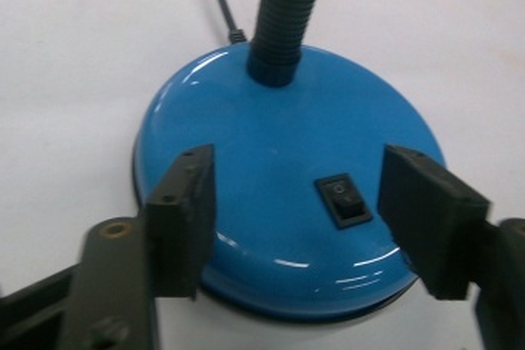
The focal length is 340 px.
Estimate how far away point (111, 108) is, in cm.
16.6
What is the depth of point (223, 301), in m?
0.12
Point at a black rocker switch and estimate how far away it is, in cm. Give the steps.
Position in the image: (337, 190)
Edges: (331, 177), (356, 224)
Apparent size = √((356 − 331)² + (224 − 177)²) = 53 px
Physical size ≈ 2.0 cm
Distance from the camera = focal length × physical size ÷ apparent size = 340 × 2.0 ÷ 53 = 12.8 cm
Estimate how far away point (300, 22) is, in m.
0.14
